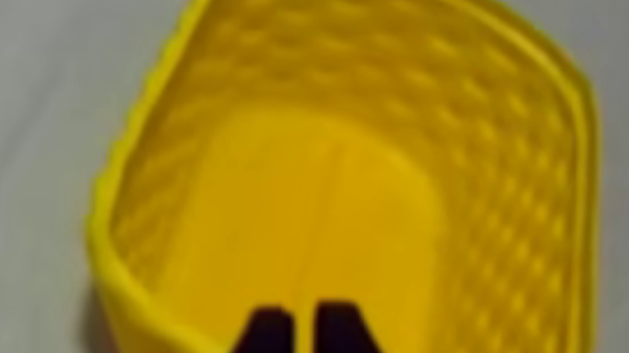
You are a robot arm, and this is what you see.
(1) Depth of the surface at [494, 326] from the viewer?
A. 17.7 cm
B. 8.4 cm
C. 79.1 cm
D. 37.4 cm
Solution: D.
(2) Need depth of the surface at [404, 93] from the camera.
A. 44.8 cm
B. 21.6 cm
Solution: A.
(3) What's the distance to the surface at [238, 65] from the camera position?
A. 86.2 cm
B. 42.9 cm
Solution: B.
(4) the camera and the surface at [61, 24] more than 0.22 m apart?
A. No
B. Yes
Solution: B.
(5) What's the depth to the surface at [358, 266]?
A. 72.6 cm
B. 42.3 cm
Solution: B.
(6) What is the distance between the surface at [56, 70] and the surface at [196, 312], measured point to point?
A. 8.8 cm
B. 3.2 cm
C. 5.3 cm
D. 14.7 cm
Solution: D.
